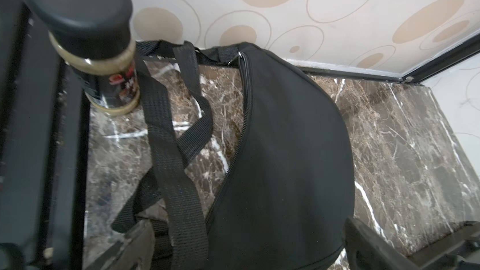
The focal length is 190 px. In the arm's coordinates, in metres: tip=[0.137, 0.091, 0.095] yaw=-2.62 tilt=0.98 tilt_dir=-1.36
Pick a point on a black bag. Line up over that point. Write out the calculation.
Black bag: pixel (268, 240)
Going straight down, the gripper lands at: (207, 224)
Gap right in the picture ≈ 0.053 m
Gap up in the picture ≈ -0.012 m
Picture right, in the arm's axes = (cos(yaw), sin(yaw)) = (cos(-2.62), sin(-2.62)) = (-0.867, -0.498)
Picture up, in the arm's axes = (-sin(yaw), cos(yaw)) = (0.498, -0.867)
Move = gap right · picture right + gap up · picture up = 0.053 · (-0.867, -0.498) + (-0.012) · (0.498, -0.867) = (-0.052, -0.016) m
Goal = tip + move = (0.137, 0.091) + (-0.052, -0.016) = (0.085, 0.075) m
Distance to move = √((-0.052)² + (-0.016)²) = 0.054 m
Lined up to begin with (within 0.02 m)? 0.054 ≥ 0.02, so no
